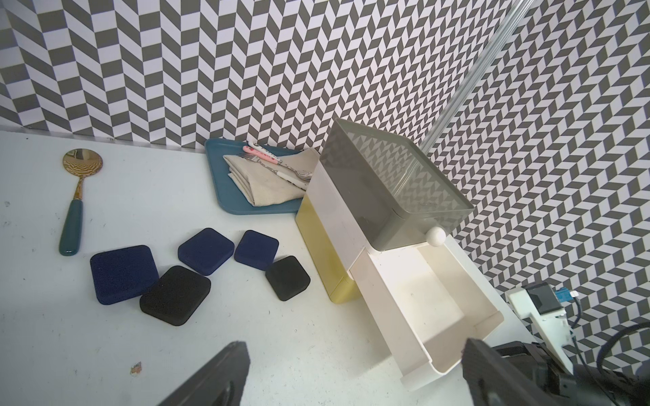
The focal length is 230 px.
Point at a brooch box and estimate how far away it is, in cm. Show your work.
Position in the image: (175, 295)
Opposite edges: (157, 281), (194, 310)
Apparent size = sqrt((194 - 157)^2 + (310 - 281)^2) = 47 px
Real size ≈ 6.1 cm
Distance = focal length * real size / apparent size = 230 * 6.1 / 47 = 29.9 cm
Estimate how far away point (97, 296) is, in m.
0.258
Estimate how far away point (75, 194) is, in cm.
32.6
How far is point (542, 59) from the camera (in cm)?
59.4
